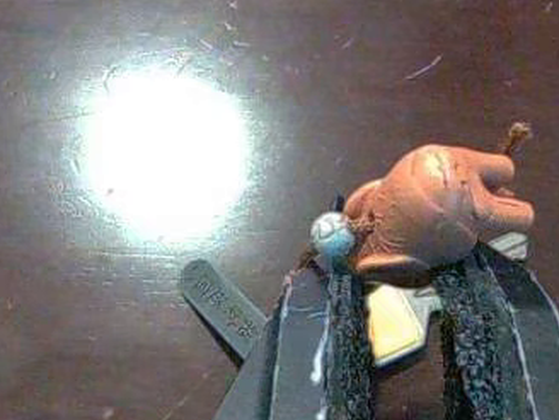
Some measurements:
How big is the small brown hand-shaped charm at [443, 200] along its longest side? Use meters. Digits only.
0.024
